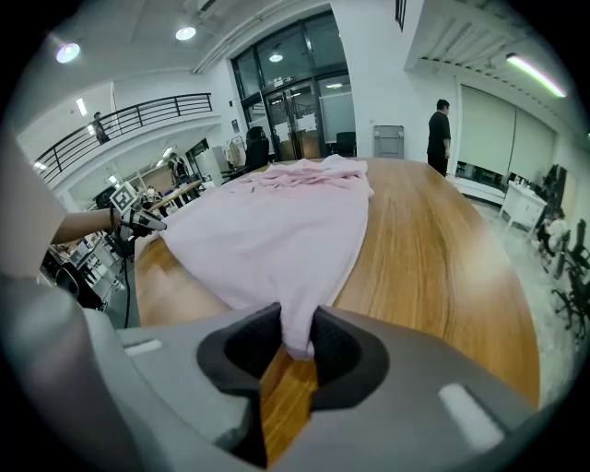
Q: What's the distance from my viewpoint to point (289, 136)? (in m) A rough figure will do.
A: 3.7 meters
Q: From this vantage point, how far off is point (314, 129)? (in m) A rough figure will do.
A: 3.3 meters
Q: Please report the distance between the lens and point (238, 119). (in m) A rough figure will do.
A: 3.6 meters
Q: Now find how far point (314, 129) is from point (385, 155). (in m) A rough figure will do.
A: 2.0 meters
Q: What is the distance between the camera and point (385, 155)? (in m) A rough figure will do.
A: 2.5 meters
Q: Point (189, 125) — depth? (in m) A rough figure will do.
A: 3.1 meters
Q: Report the point-to-point distance between point (405, 188) and point (289, 136). (in m) A rough figure will do.
A: 4.5 meters
